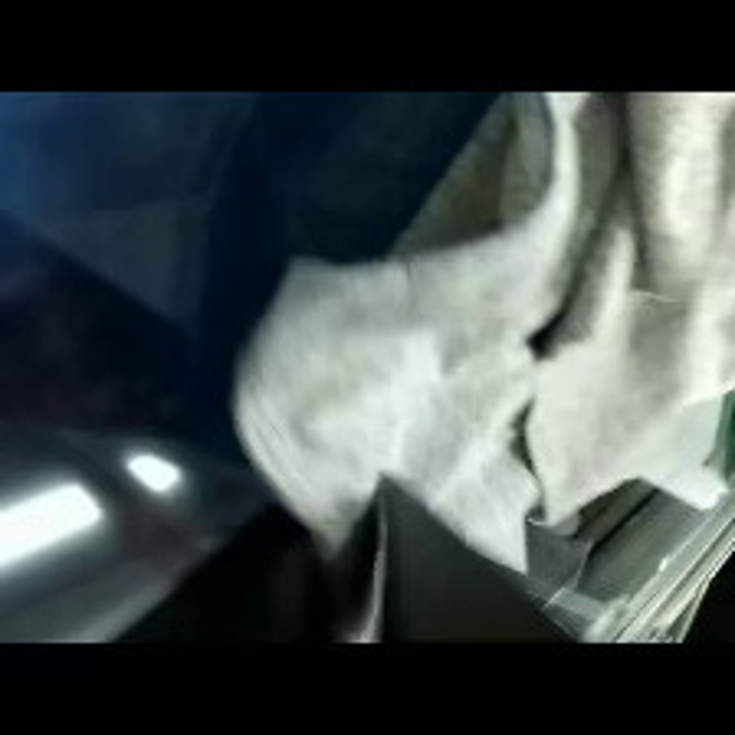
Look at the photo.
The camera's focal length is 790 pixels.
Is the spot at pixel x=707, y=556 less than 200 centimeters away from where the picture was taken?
yep

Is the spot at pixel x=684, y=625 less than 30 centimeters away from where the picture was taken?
nope

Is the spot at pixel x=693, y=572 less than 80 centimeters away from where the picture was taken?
yep

